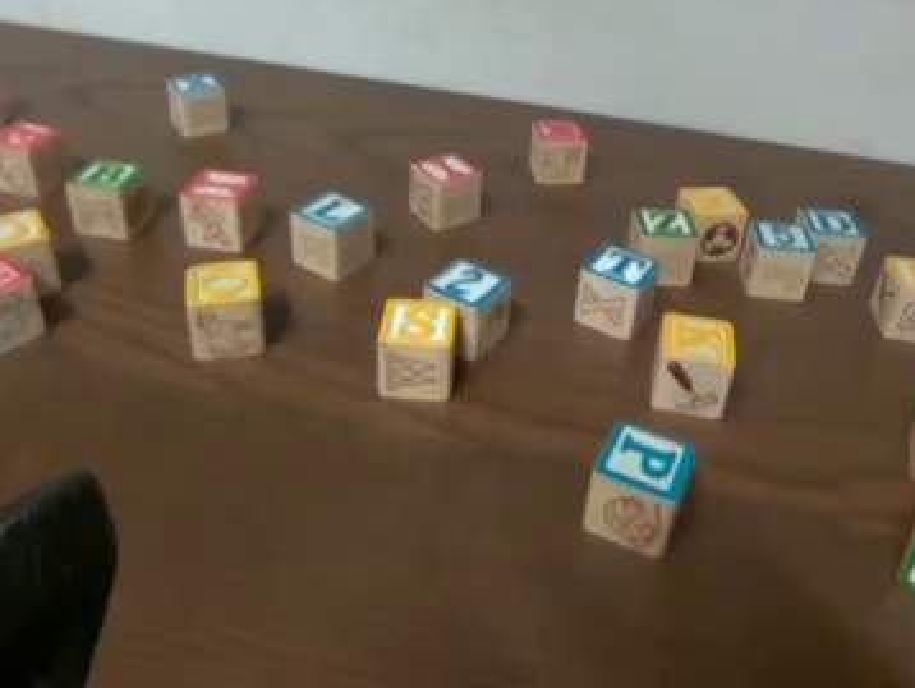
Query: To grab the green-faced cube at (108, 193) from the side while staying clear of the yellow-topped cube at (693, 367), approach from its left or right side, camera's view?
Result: left
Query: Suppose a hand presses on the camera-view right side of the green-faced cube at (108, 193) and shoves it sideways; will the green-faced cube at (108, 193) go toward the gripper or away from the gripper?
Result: away from the gripper
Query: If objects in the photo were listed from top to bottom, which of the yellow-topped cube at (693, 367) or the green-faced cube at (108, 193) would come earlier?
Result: the green-faced cube
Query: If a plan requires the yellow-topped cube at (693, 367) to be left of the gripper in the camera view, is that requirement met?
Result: no
